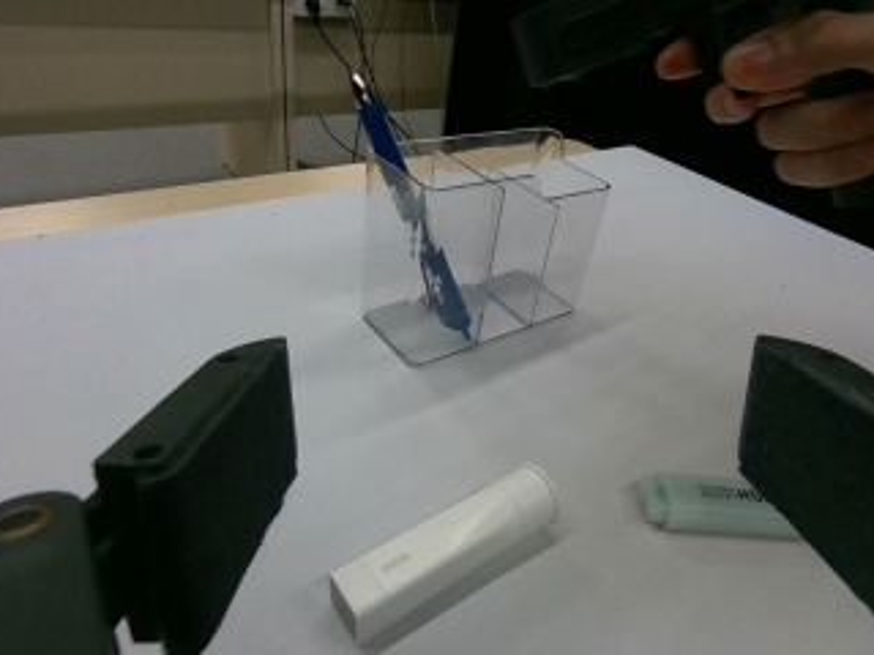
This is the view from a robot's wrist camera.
Q: Which is more compact in actual size, the organizer at (490,200) or the white tube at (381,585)?
A: the white tube
Q: Compared with the white tube, is the organizer at (490,200) closer to the camera or farther from it?
A: farther
Q: For moving the white tube to the organizer at (490,200), state the direction in the image: up or down.
A: up
